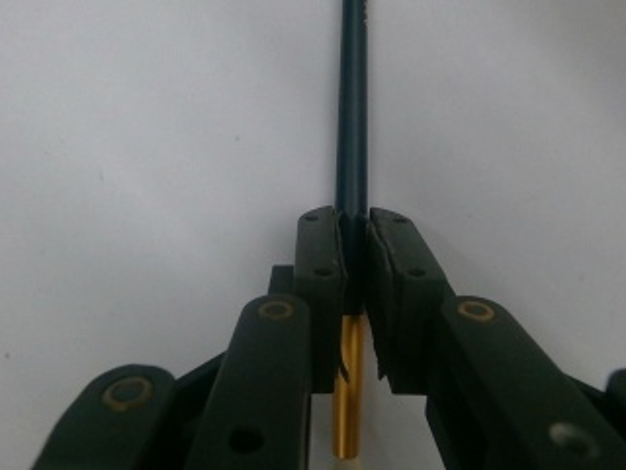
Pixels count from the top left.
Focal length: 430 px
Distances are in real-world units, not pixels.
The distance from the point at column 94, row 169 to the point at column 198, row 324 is 1.9 inches.
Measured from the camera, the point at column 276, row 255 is 4.3 inches away.
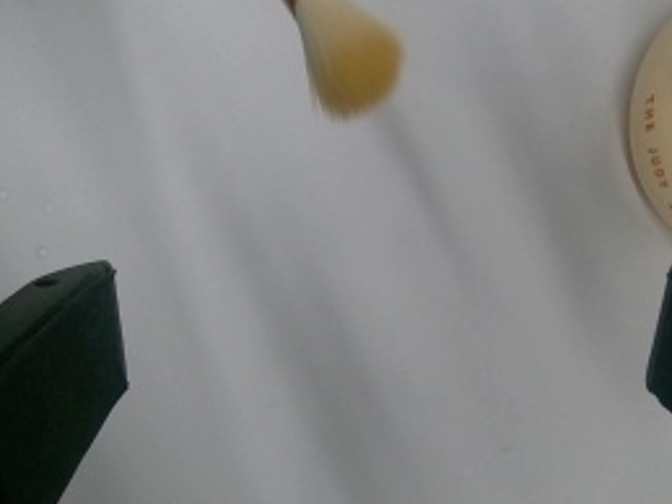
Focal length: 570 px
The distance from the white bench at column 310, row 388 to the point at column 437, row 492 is 2.5 inches.
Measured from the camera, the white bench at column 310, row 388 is 7.9 inches away.
